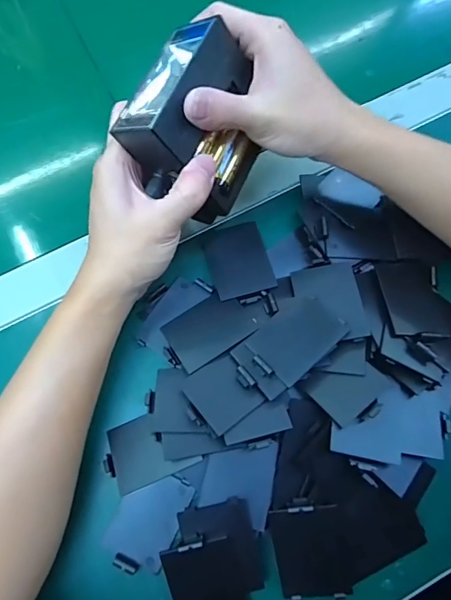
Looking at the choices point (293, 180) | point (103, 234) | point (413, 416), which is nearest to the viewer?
point (103, 234)

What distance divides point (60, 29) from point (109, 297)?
1.526 feet

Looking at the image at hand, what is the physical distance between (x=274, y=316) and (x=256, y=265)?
47 millimetres

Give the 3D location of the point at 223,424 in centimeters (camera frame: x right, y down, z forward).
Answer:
(-0.1, 8.1, 26.9)

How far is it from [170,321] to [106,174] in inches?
4.56

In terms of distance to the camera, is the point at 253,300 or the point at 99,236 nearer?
the point at 99,236

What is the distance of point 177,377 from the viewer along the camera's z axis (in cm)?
29.2

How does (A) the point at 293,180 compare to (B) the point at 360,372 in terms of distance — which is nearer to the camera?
(B) the point at 360,372

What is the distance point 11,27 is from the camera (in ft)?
1.70

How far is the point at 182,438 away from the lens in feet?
0.90

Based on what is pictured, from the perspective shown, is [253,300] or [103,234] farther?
[253,300]

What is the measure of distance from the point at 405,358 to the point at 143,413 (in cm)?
18.4

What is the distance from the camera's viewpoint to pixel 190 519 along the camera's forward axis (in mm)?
265

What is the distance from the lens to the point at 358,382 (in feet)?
0.93

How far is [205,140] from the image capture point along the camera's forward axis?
254 millimetres

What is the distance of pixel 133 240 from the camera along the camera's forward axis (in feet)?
0.82

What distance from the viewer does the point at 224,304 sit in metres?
0.31

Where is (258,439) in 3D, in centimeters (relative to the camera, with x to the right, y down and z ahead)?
(2.1, 9.1, 26.9)

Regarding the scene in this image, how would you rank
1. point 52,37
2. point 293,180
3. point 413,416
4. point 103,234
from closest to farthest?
point 103,234 → point 413,416 → point 293,180 → point 52,37

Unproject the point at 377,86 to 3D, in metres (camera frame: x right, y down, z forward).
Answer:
(0.138, -0.194, 0.378)

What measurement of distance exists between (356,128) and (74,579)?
34.4cm

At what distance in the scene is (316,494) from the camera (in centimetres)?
27.4

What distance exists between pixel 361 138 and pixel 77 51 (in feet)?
1.55
